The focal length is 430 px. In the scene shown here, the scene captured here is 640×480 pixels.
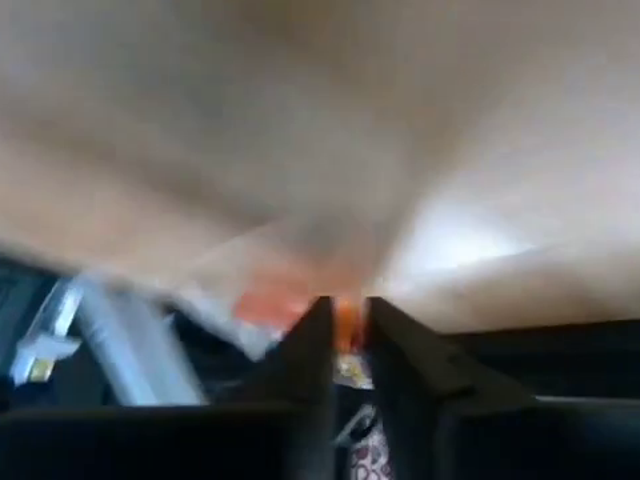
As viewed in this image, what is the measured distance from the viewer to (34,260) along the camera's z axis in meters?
0.141

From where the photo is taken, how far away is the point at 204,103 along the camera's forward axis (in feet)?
0.197

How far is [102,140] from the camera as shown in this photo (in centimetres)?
7.2

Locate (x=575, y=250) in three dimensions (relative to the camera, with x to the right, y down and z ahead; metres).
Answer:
(0.048, 0.002, 0.081)

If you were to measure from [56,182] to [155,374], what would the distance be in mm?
97

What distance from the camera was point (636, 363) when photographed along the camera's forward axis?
11.4 centimetres

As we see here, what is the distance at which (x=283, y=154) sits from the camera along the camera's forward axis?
0.222 ft

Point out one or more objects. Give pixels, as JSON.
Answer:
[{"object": "red-orange candy", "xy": [342, 320]}]

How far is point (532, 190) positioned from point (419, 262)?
0.035 metres

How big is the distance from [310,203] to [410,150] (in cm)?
2.4

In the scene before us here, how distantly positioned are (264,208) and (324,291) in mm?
45

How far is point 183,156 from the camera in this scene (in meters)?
0.072

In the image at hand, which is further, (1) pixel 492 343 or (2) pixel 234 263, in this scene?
(1) pixel 492 343

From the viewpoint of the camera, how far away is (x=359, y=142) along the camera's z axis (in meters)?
0.062

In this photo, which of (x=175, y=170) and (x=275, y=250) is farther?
(x=275, y=250)

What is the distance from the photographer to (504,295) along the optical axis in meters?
0.110

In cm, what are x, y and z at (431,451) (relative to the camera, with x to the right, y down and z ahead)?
(1.7, 3.2, 6.6)

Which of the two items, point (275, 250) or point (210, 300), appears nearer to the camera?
point (275, 250)
